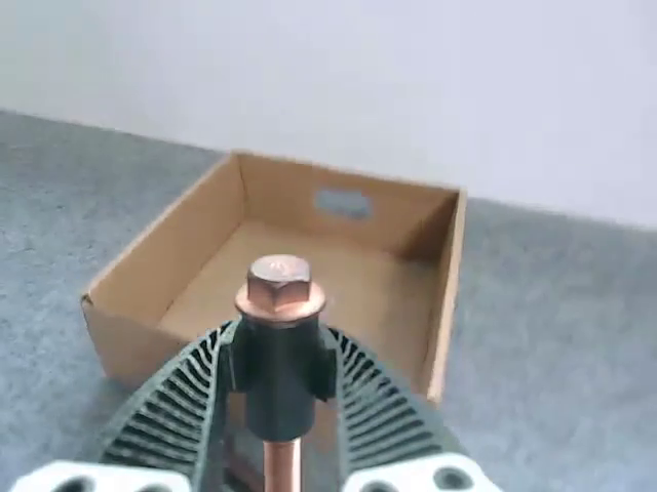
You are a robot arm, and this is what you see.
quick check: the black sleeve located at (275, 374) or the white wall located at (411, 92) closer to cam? the black sleeve
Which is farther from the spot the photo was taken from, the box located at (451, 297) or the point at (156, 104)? the point at (156, 104)
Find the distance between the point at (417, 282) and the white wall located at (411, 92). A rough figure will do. 18 cm
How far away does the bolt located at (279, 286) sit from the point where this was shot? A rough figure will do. 10 cm
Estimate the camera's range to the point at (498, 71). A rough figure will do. 40 cm
